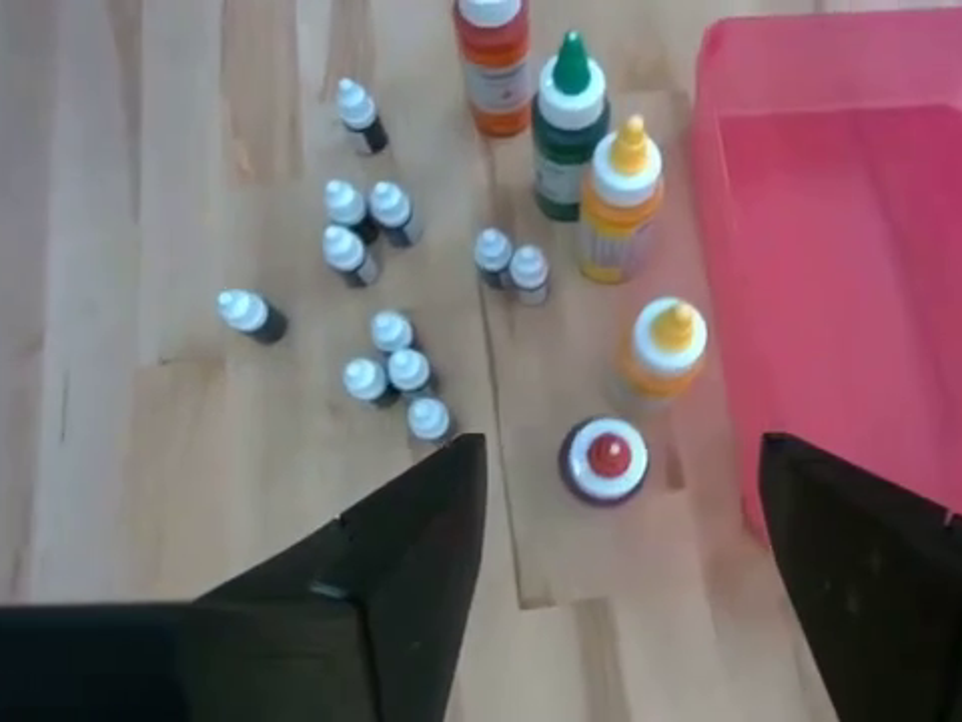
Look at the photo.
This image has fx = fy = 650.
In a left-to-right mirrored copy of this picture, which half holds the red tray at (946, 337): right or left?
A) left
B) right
A) left

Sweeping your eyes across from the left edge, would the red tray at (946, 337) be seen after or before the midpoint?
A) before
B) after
B) after

